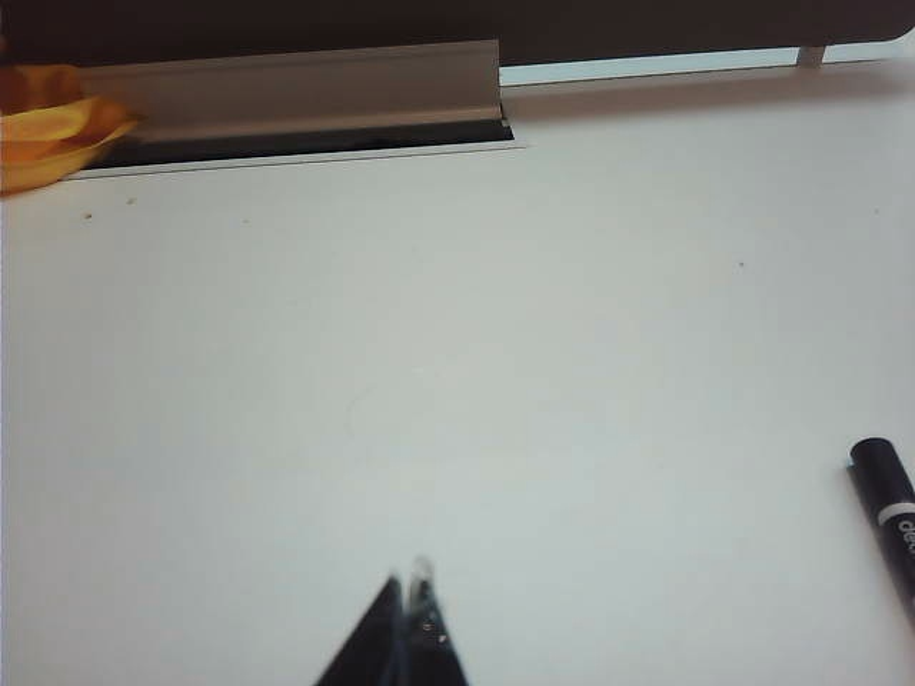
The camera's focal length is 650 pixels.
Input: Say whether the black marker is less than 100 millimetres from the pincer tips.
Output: Nope.
